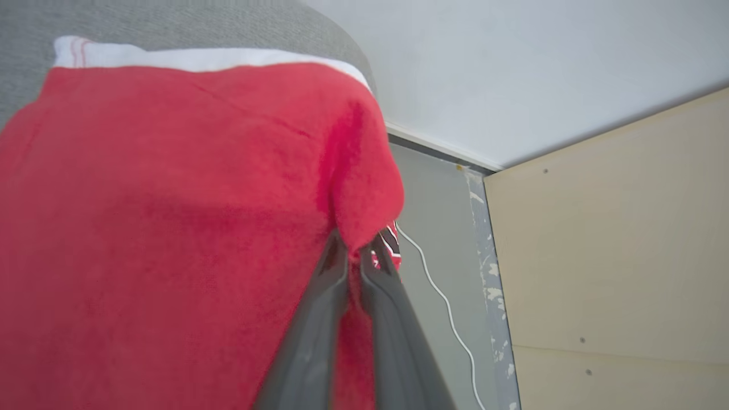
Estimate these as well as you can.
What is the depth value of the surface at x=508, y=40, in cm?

48.2 cm or so.

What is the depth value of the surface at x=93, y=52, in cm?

15.6 cm or so.

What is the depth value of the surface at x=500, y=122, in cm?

70.7 cm or so.

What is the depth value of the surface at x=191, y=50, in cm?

18.4 cm or so.

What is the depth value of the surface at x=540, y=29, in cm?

46.1 cm or so.

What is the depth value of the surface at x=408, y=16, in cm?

43.7 cm or so.

